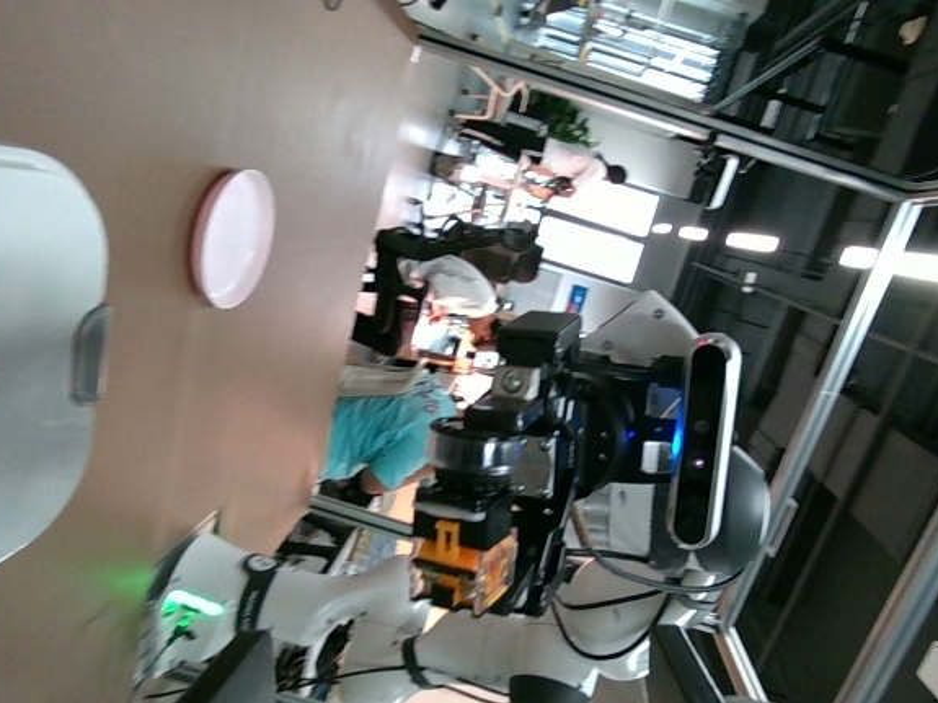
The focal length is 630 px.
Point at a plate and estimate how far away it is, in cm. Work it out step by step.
Location: (234, 229)
Edge pixels: (221, 308), (244, 169)
Span in pixels = √((244 − 221)² + (308 − 169)²) = 141 px
Actual span ≈ 17.5 cm
Distance = focal length × actual span ÷ span in pixels = 630 × 17.5 ÷ 141 = 78.2 cm
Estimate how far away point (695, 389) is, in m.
0.36
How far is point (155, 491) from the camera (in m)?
0.81
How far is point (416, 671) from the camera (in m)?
0.85
